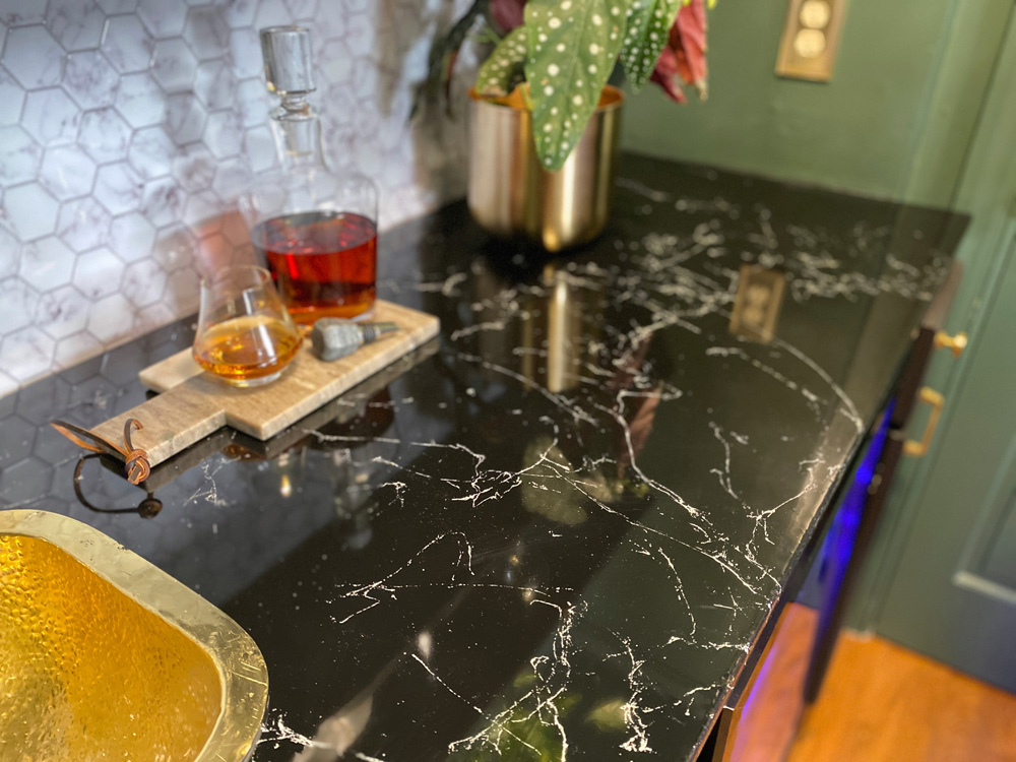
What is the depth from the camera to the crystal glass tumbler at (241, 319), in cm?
84.8
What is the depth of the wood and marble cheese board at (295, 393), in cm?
85.5
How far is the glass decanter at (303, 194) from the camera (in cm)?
97.2
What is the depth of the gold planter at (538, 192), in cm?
117.5
